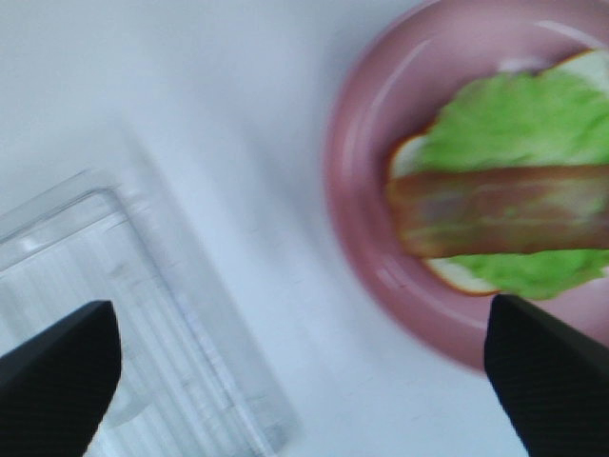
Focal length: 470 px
Across and up/down, how far is the plate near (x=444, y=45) from where the TCP is pointing in millimetres? -> Right by 80 mm and up by 64 mm.
How far ahead along the tool axis is the bent bacon strip from the TCP in millimetres? -> 112 mm.
What's the camera's distance to the plate in millimetres? -> 257 mm.
